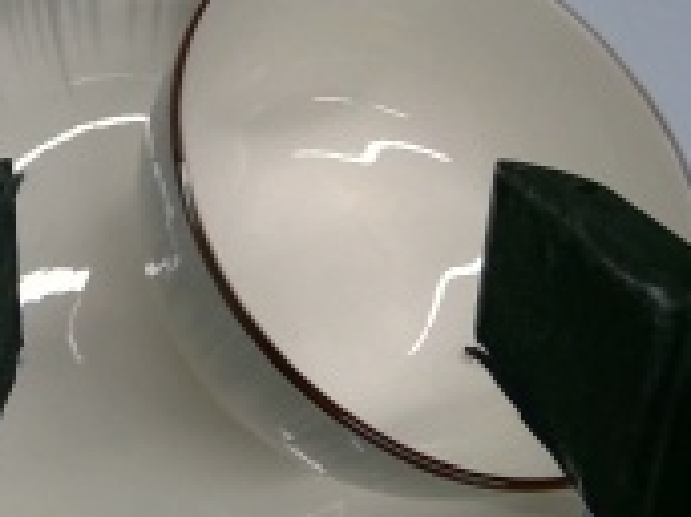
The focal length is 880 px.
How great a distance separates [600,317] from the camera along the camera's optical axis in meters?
0.089

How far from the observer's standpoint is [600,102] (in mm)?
201

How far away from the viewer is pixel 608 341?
8.8cm

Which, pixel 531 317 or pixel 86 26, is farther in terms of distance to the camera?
pixel 86 26

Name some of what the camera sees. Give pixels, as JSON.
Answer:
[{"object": "white bowl", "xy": [410, 167]}]

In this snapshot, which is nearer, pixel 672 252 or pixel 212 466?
pixel 672 252

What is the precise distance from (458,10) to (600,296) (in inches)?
4.86

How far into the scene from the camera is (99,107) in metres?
0.211

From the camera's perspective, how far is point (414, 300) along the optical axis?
0.749 ft

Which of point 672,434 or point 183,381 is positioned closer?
point 672,434

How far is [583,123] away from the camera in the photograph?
0.202 m

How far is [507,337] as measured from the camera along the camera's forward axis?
0.106m

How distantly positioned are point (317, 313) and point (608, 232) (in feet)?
0.424

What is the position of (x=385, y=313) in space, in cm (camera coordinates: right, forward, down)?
(0.9, 22.5, 1.4)

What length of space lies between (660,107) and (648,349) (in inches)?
10.25

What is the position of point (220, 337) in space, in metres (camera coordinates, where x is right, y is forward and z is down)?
(-0.020, 0.139, 0.013)

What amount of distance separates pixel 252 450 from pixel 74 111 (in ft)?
0.302

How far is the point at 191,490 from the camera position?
0.614ft
